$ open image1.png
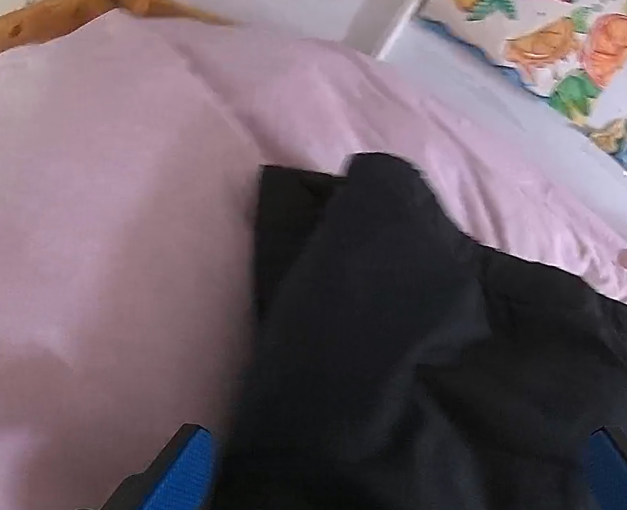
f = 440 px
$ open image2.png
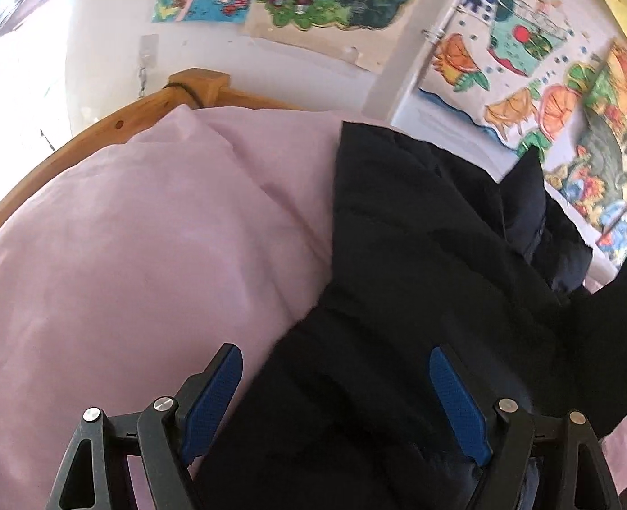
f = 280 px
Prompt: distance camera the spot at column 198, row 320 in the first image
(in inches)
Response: 7 in

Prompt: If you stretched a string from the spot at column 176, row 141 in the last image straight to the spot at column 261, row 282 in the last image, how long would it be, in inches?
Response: 6 in

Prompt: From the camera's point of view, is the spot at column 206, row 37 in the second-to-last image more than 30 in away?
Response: No

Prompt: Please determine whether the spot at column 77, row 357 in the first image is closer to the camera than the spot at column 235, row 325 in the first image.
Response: Yes

